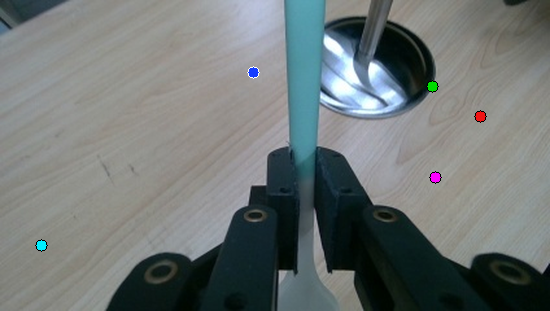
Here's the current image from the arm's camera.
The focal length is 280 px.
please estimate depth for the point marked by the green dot 289 mm
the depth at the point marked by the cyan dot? 243 mm
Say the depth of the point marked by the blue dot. 313 mm
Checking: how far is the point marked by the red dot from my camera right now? 271 mm
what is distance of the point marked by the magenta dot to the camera 247 mm
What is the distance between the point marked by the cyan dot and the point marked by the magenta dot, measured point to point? 350 mm
